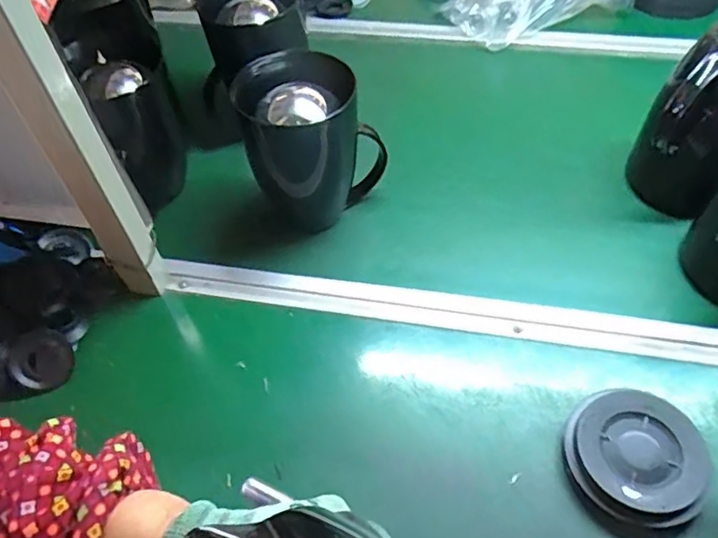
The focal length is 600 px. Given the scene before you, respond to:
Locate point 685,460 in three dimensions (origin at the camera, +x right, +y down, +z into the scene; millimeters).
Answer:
(284, 167, 520)

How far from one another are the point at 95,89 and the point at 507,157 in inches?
20.26

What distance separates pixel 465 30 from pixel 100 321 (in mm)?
706

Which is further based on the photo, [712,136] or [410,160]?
[410,160]

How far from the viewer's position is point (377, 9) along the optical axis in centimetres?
116.2

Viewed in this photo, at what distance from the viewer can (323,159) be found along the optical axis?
660 mm

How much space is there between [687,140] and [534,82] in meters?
0.268

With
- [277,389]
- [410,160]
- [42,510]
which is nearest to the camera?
[42,510]

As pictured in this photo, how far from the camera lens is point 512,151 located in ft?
2.668

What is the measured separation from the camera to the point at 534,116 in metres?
0.837

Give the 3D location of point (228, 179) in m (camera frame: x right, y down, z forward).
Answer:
(-0.185, -0.128, 0.852)

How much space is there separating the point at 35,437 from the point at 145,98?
1.348 feet

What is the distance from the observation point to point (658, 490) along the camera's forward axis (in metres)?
0.511

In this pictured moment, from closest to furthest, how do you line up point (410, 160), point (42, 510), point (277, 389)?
point (42, 510) < point (277, 389) < point (410, 160)

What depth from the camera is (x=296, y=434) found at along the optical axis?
0.588 m

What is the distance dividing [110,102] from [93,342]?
0.866ft

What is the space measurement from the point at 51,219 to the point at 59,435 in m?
0.399

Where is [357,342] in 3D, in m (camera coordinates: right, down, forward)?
(-0.001, 0.078, 0.634)

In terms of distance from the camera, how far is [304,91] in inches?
25.17

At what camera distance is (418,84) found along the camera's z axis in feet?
2.913

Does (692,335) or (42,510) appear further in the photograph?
(692,335)

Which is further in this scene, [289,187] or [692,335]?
[289,187]

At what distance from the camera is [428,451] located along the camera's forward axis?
22.31 inches
